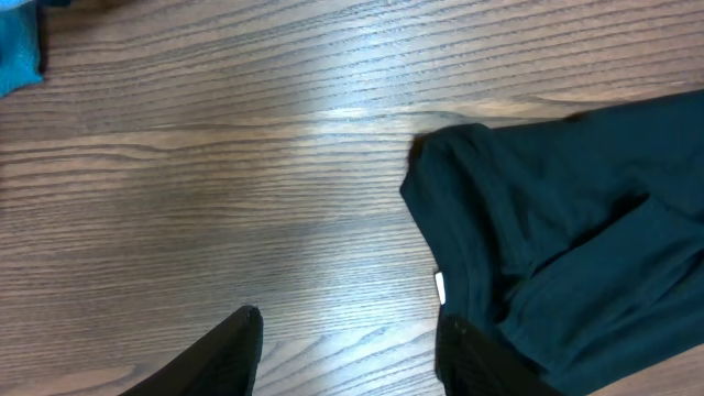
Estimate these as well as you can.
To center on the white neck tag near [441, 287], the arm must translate right.
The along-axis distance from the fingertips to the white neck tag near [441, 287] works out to 14.5 centimetres.
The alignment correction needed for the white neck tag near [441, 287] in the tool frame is 6.8 centimetres right and 10.9 centimetres down.
